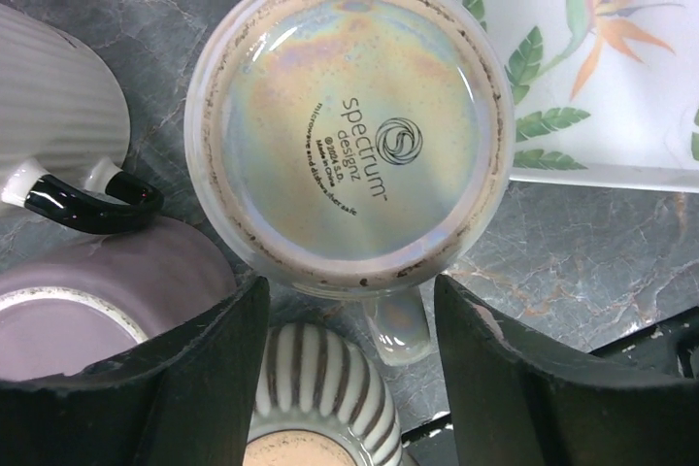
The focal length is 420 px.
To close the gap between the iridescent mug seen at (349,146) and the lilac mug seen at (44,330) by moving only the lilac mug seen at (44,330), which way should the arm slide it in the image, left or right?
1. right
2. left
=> 1
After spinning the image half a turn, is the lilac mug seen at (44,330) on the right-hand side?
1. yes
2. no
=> 1
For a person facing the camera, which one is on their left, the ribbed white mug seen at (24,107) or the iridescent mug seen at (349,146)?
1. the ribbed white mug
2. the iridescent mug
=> 2
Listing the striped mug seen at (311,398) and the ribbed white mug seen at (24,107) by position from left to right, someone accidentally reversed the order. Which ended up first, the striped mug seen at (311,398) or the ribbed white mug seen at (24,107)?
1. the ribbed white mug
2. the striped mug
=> 2
